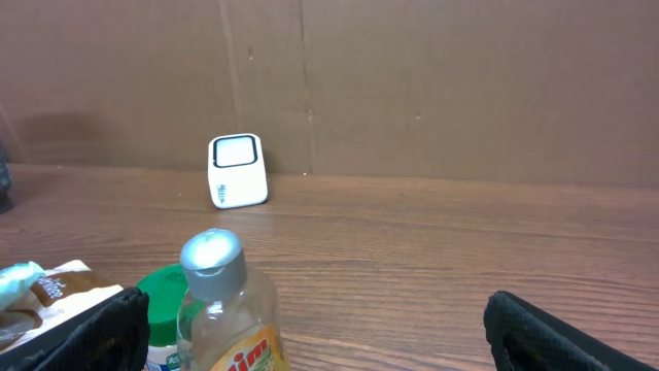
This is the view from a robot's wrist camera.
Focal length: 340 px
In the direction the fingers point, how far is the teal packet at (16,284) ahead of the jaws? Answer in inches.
6.6 in
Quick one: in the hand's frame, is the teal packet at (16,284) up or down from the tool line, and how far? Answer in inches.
down: 5.6 in
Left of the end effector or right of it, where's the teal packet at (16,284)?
left
